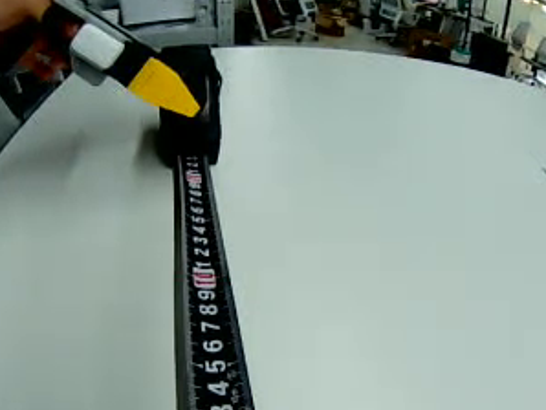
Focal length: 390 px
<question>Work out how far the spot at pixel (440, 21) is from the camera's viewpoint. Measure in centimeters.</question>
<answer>Maybe 424.1cm.</answer>
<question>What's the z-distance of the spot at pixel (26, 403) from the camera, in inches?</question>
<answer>5.0in from the camera.</answer>
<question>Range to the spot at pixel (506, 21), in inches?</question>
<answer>I'd estimate 168.7in.</answer>
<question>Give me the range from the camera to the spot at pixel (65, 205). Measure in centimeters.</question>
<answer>I'd estimate 25.0cm.</answer>
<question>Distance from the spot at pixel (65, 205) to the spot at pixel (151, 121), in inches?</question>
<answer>About 5.9in apart.</answer>
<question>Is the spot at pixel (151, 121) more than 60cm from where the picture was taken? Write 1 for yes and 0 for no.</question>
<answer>0</answer>
